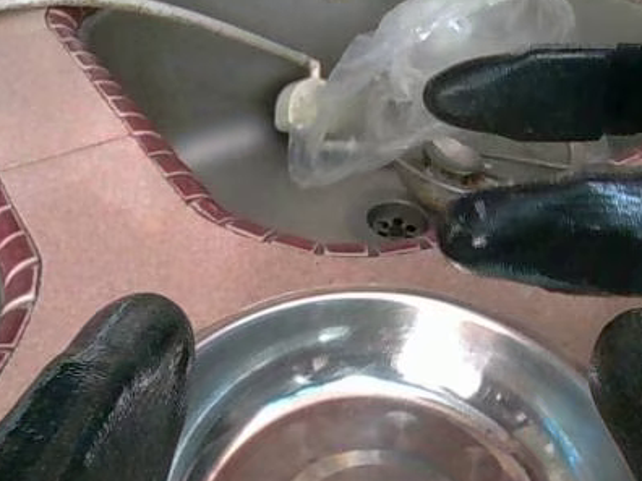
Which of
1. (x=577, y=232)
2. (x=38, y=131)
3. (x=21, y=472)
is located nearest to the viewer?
(x=21, y=472)

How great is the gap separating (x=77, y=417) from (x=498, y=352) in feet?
0.511

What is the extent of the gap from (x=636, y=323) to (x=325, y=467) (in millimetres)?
120

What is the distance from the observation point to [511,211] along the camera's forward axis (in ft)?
0.421

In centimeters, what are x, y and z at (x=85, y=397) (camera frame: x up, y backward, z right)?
(-1.7, -7.2, -2.6)

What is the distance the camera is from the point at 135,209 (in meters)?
0.278

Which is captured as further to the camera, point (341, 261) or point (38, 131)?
point (38, 131)

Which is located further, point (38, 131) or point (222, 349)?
point (38, 131)

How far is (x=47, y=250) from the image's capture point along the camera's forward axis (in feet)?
0.846

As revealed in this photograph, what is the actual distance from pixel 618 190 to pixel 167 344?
0.290 feet

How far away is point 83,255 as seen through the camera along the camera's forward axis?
0.256 meters

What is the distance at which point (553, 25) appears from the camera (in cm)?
51.3

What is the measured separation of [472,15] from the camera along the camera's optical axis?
548 mm

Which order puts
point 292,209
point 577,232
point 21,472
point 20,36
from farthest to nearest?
point 292,209
point 20,36
point 577,232
point 21,472

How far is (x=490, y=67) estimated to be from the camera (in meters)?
0.204

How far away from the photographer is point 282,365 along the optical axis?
20.4cm

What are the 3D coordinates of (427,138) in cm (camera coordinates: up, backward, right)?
(7.7, -50.3, 8.1)

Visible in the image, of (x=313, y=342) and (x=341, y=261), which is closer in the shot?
(x=313, y=342)

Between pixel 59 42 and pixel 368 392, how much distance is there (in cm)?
29.3

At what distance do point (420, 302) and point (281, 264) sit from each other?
0.222ft

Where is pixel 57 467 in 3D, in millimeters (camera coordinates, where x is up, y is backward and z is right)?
(-22, -63, -25)

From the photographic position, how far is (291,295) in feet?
0.678

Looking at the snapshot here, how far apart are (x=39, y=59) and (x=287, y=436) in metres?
0.278
